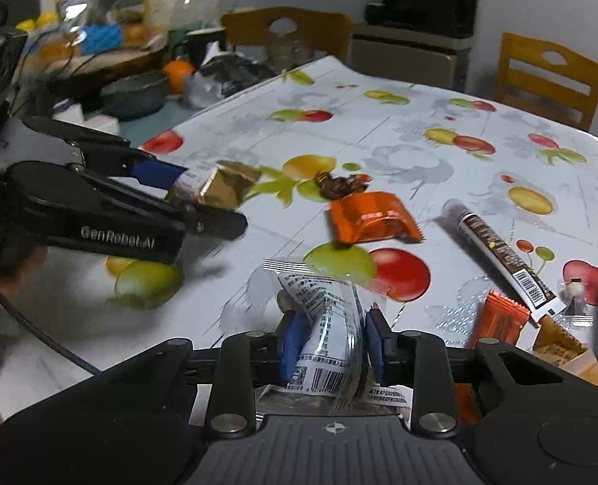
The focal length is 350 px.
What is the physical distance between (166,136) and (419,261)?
1.213 ft

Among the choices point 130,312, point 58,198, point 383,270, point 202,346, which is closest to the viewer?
point 58,198

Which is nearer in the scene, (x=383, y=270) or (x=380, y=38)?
(x=383, y=270)

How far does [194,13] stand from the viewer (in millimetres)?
671

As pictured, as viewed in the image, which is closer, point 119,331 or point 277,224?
point 119,331

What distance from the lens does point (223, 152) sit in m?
0.413

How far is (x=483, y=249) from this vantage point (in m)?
0.243

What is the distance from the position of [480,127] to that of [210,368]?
540 mm

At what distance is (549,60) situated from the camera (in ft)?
3.107

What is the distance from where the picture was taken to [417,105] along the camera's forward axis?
550 millimetres

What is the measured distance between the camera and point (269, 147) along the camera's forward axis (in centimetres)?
41.9

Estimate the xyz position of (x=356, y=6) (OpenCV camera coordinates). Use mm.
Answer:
(240, -1098, 1360)

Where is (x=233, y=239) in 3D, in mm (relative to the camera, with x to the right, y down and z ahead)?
(-41, -2, 220)

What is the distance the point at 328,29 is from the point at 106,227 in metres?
0.776

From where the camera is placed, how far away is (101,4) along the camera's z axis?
739 millimetres

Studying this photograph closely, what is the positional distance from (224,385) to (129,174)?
19.7 cm

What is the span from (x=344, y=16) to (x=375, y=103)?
303mm

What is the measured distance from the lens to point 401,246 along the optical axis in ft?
0.885

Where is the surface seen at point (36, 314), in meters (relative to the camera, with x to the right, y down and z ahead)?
(-0.207, 0.057, 0.216)

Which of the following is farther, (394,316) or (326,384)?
(394,316)

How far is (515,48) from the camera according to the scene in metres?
0.977

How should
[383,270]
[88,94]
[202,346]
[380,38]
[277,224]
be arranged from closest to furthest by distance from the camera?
[202,346]
[383,270]
[277,224]
[88,94]
[380,38]

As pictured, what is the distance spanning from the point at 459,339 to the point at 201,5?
2.769ft
